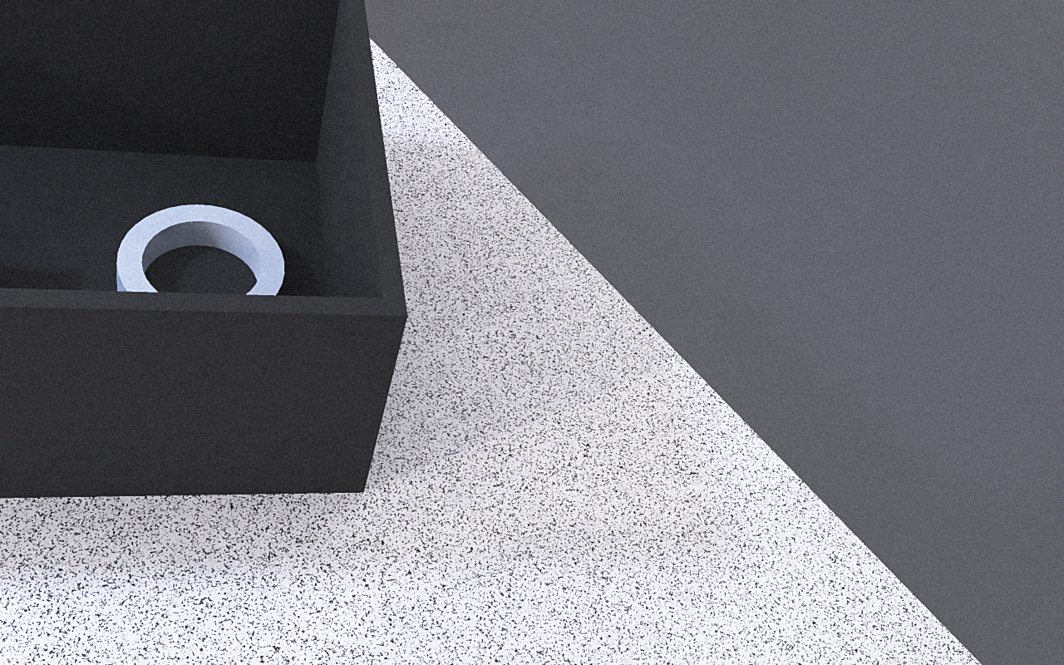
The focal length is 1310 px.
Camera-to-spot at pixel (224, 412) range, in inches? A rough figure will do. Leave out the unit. 28
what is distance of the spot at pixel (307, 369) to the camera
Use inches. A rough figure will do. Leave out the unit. 28
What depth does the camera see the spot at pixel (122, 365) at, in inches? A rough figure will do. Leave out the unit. 27
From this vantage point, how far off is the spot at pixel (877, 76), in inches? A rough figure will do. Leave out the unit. 97
